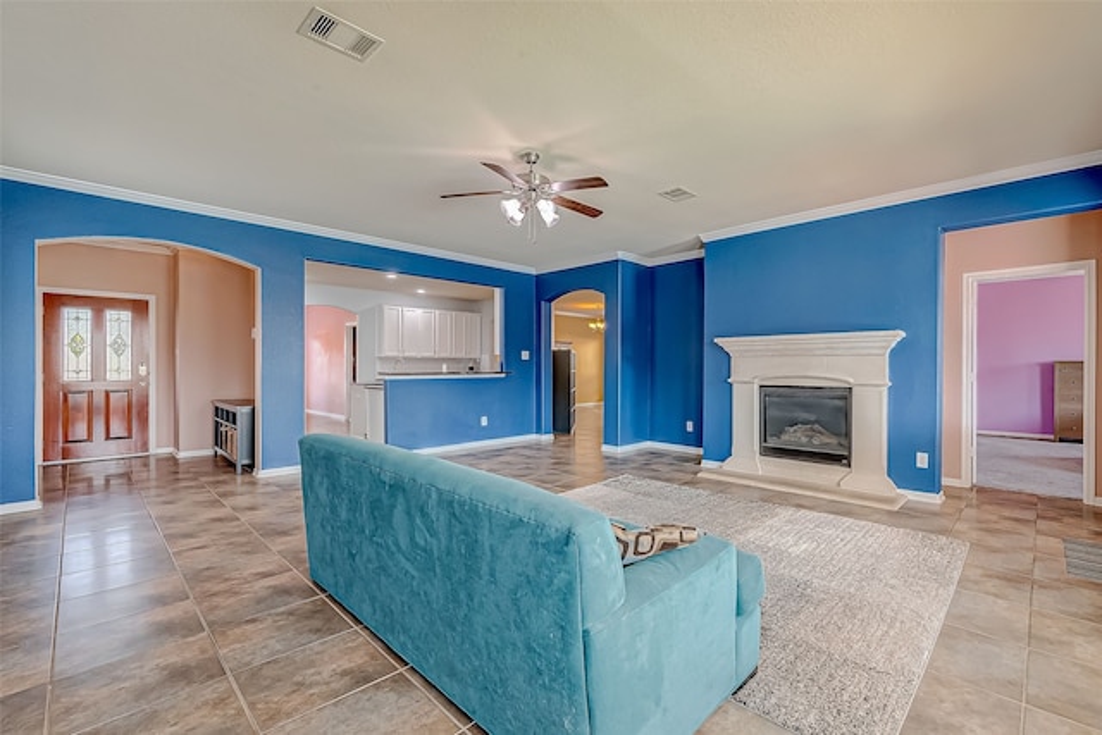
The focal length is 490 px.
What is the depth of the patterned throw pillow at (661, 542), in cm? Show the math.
Endpoints: (613, 533), (702, 535)
True size ≈ 28.2 cm
Size in pixels = √((702 − 613)² + (535 − 533)²) = 89 px
Depth = focal length × true size ÷ size in pixels = 490 × 28.2 ÷ 89 = 155.3 cm
